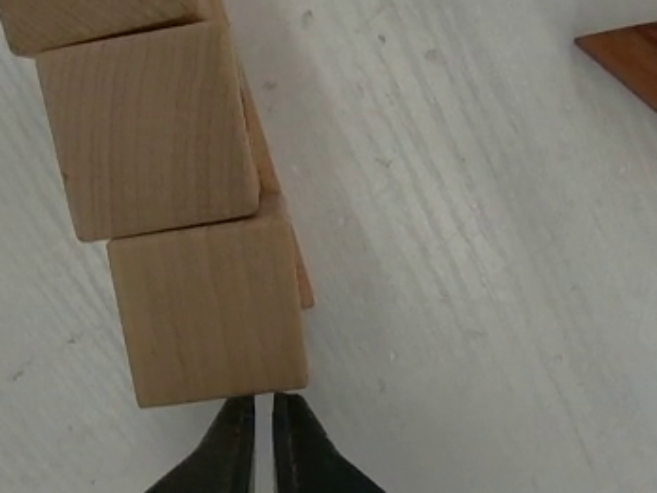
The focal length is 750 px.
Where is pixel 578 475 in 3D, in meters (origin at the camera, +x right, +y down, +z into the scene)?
(0.060, 0.055, 0.178)

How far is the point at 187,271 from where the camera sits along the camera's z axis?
11.8cm

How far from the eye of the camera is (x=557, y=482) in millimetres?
178

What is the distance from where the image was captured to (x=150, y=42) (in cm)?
11.1

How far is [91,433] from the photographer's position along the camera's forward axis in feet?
0.548

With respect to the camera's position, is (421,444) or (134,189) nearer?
(134,189)

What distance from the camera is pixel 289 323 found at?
0.400 feet

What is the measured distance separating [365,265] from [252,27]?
0.180 ft

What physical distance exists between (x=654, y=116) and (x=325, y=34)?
0.071 meters

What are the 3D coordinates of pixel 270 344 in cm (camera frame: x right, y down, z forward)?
(-1.0, 1.6, 12.2)

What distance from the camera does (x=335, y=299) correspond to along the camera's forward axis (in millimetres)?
165

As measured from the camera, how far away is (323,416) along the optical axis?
0.559ft

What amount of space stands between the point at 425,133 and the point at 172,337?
71 mm

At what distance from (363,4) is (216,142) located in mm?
56

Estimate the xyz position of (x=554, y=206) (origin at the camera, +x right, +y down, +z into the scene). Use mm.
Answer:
(48, -8, 164)

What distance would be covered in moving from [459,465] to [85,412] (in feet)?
0.291

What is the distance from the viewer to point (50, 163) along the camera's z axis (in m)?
0.155

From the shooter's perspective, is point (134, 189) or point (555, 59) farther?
point (555, 59)

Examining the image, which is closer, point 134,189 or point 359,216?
point 134,189

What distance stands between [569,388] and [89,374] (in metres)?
0.110

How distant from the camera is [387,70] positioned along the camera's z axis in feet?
0.514
